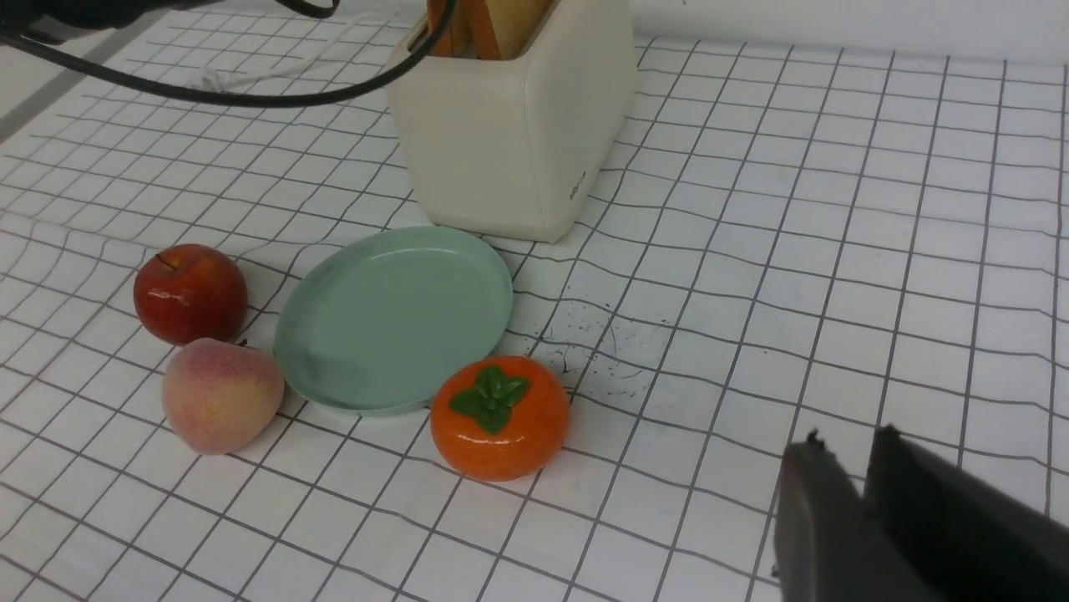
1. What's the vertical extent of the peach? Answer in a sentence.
Its top is 0.077 metres up.
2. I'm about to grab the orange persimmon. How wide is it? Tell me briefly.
0.088 metres or so.
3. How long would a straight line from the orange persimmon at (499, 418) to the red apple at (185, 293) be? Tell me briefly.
About 0.281 metres, straight-line.
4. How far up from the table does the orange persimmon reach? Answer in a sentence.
It's 0.059 metres tall.
